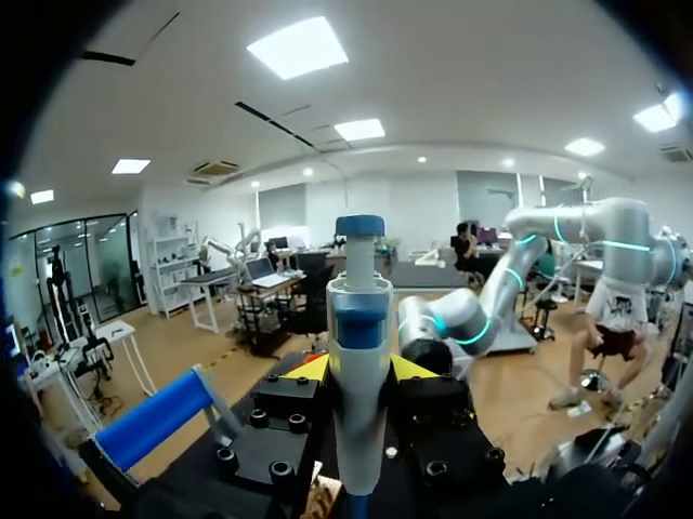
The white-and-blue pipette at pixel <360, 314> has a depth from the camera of 7 centimeters.
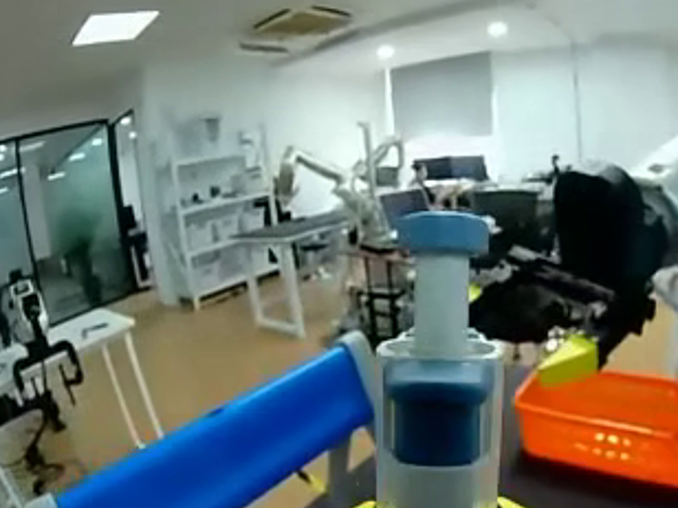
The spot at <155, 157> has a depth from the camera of 450 centimeters.
